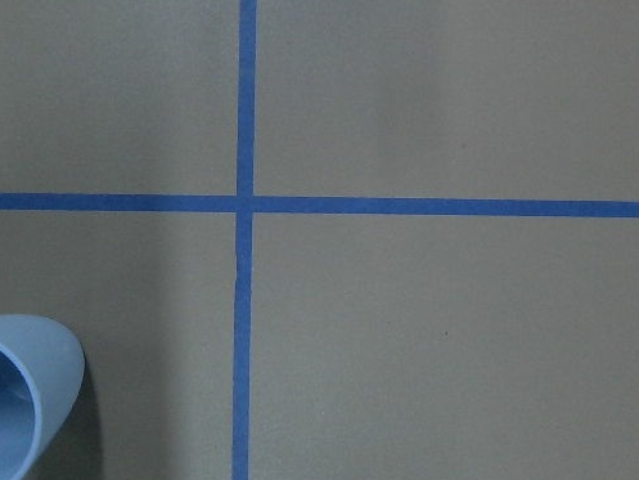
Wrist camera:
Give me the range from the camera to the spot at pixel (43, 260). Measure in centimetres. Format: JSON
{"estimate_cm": 34.8}

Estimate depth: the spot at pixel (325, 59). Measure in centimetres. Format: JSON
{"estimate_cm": 36.0}

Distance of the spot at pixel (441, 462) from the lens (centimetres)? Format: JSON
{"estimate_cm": 37.8}

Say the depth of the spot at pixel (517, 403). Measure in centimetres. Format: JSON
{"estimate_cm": 38.1}

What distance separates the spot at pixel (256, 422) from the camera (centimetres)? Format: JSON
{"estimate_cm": 36.5}

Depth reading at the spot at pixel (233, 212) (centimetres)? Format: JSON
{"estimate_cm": 35.8}

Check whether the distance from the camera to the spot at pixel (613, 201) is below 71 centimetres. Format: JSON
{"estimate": true}

